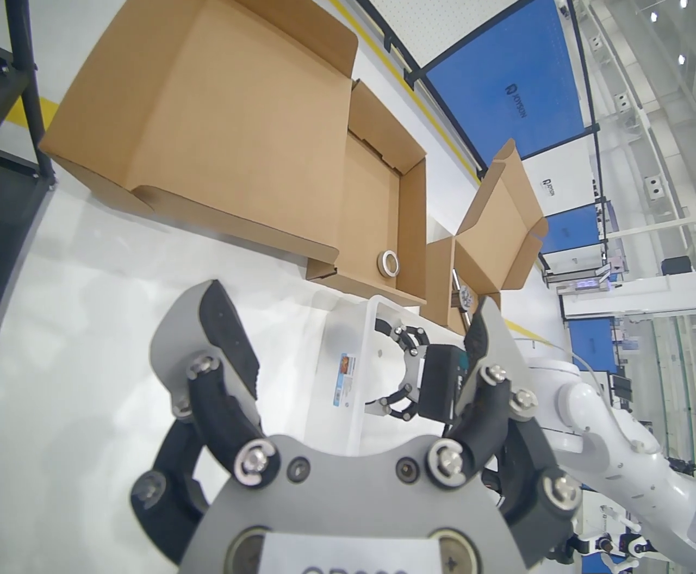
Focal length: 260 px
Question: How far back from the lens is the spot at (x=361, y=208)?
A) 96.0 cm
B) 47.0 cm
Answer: B

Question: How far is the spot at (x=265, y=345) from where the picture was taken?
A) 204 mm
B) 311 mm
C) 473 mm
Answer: B

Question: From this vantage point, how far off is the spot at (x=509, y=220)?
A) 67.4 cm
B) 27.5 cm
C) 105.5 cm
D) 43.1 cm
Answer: A

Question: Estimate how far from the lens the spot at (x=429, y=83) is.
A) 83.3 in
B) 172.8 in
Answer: A

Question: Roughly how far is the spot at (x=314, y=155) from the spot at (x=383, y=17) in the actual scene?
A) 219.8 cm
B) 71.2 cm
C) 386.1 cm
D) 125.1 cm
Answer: A

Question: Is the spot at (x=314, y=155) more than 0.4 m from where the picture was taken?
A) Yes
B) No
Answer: B

